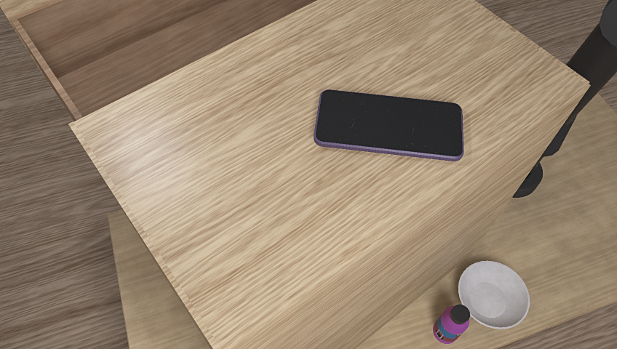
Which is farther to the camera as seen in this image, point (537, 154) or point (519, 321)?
point (519, 321)

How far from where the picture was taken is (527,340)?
1519 millimetres

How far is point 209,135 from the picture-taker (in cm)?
54.9

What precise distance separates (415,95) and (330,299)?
0.812 ft

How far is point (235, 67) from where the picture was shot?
1.977 ft

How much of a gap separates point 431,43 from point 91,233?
142.5 cm

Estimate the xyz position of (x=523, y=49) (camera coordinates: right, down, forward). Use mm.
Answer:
(264, -154, 625)

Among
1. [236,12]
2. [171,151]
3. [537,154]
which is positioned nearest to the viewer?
[171,151]

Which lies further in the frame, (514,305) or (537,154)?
(514,305)

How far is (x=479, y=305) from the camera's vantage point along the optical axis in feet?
3.11

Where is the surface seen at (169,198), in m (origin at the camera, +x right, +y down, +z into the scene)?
(-0.138, 0.024, 0.507)

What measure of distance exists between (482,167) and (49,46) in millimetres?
636

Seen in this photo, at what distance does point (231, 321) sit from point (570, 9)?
2.42 meters

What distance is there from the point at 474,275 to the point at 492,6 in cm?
174.5

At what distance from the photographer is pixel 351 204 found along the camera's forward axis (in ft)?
1.66

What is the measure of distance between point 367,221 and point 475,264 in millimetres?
542

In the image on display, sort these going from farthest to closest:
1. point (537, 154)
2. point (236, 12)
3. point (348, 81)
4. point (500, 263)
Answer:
point (500, 263) > point (236, 12) > point (537, 154) > point (348, 81)

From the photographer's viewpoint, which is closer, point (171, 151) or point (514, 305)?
point (171, 151)

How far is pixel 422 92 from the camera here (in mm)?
585

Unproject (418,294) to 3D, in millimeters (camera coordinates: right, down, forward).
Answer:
(199, 217, 921)

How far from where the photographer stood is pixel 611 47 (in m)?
0.74

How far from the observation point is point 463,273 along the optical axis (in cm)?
94.7

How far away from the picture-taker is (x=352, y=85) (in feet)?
1.94
